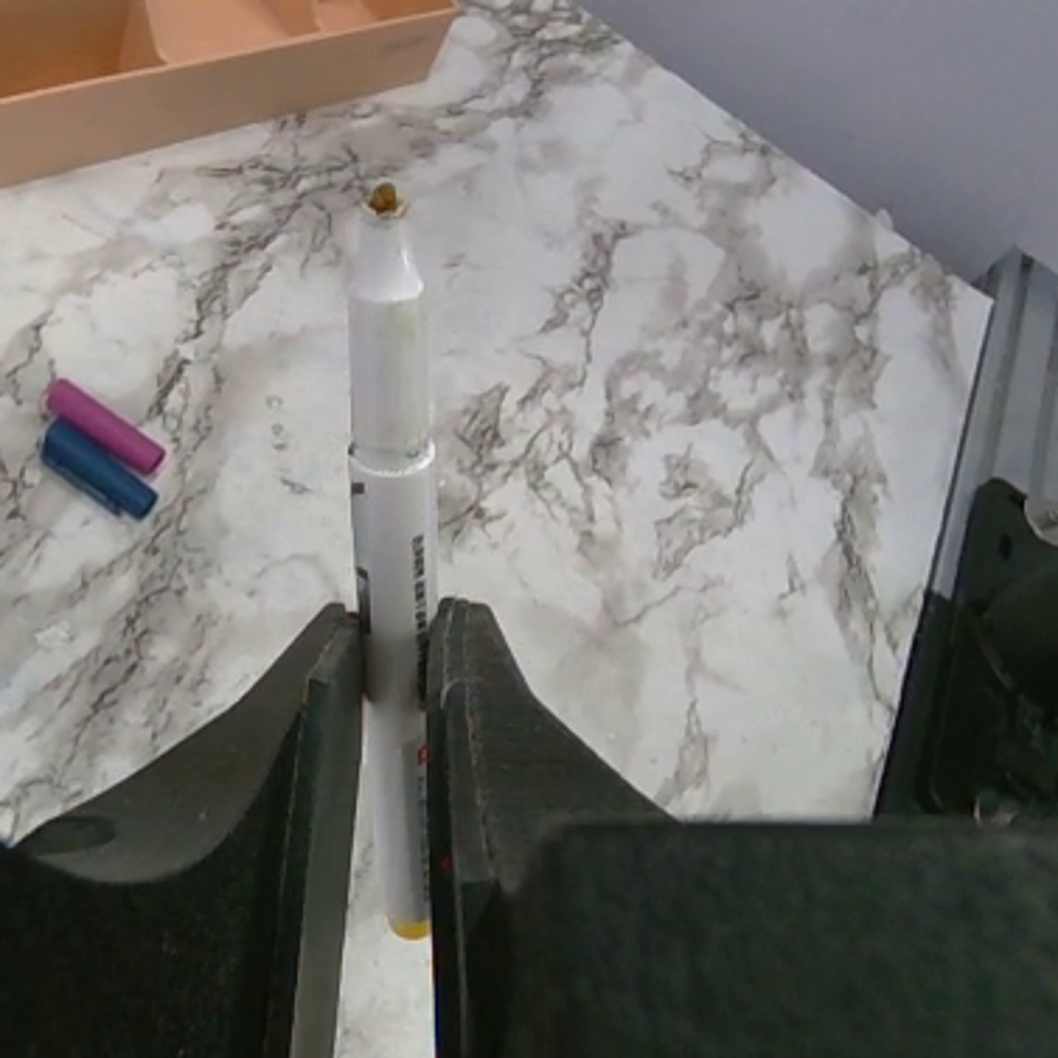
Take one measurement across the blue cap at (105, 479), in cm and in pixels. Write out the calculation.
Actual size ≈ 4.0 cm
Endpoints: (46, 435), (147, 511)
Apparent size = √((147 - 46)² + (511 - 435)²) = 126 px
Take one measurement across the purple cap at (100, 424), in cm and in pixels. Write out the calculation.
Actual size ≈ 4.4 cm
Endpoints: (48, 388), (159, 466)
Apparent size = √((159 - 48)² + (466 - 388)²) = 136 px
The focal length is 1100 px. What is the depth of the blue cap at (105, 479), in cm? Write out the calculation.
Distance = focal length × actual size / apparent size = 1100 × 4.0 / 126 = 34.9 cm
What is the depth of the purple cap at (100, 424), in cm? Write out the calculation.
Distance = focal length × actual size / apparent size = 1100 × 4.4 / 136 = 35.6 cm
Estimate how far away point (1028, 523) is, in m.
0.54
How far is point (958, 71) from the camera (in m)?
0.61
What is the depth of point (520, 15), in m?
0.61
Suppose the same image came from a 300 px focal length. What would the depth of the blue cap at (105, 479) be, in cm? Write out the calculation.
Distance = focal length × actual size / apparent size = 300 × 4.0 / 126 = 9.5 cm
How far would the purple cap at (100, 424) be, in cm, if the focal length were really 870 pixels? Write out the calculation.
Distance = focal length × actual size / apparent size = 870 × 4.4 / 136 = 28.1 cm
